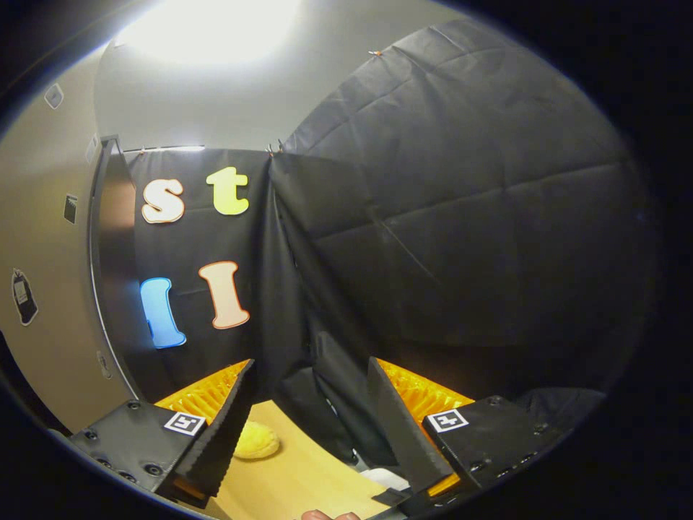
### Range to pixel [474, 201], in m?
0.358 m.

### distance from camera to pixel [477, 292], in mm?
384 mm.

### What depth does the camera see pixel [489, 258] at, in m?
0.357 m.

